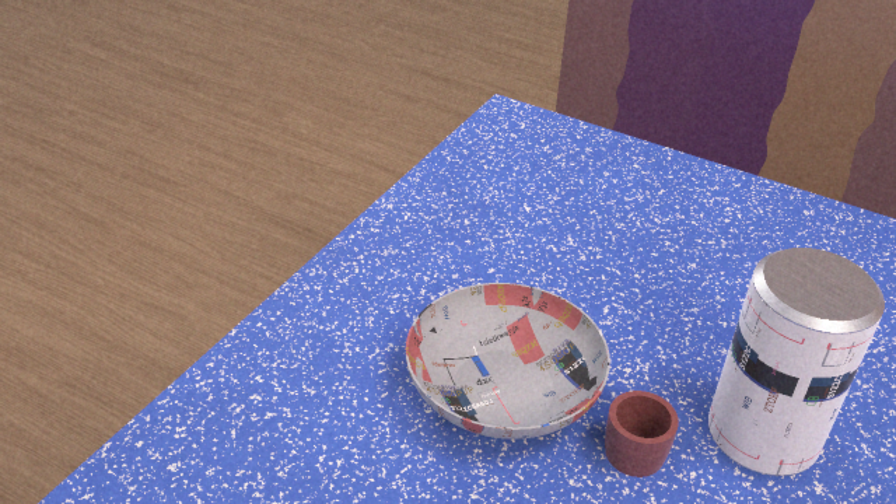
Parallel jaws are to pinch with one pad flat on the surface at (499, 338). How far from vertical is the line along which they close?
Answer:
Roughly 31 deg.
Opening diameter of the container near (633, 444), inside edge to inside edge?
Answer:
Roughly 31 mm.
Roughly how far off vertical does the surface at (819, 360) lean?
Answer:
Roughly 0 deg.
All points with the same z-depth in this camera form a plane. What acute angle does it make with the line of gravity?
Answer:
Roughly 39 deg.
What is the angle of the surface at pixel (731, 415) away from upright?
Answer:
Roughly 0 deg.
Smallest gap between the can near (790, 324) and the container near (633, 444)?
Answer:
Roughly 29 mm.
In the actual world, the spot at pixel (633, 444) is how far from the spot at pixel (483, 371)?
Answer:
Roughly 114 mm.
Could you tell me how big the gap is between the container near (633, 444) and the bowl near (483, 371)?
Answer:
Roughly 8 mm.
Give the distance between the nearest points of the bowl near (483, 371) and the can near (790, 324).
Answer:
Roughly 64 mm.
